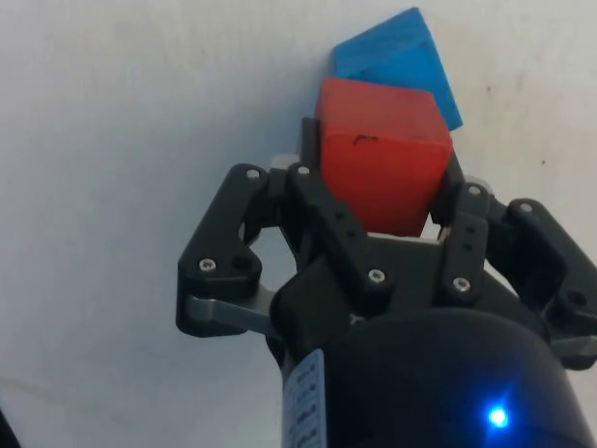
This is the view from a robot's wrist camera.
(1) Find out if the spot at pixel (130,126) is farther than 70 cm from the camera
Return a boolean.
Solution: False
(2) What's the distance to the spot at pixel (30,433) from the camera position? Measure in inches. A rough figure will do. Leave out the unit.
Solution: 21
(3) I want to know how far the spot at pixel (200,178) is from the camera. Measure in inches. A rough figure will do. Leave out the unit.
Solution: 15
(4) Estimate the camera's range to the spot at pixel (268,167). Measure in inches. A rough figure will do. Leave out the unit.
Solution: 14
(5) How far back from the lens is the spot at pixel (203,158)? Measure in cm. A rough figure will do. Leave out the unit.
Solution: 37
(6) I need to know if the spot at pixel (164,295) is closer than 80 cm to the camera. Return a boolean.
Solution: True
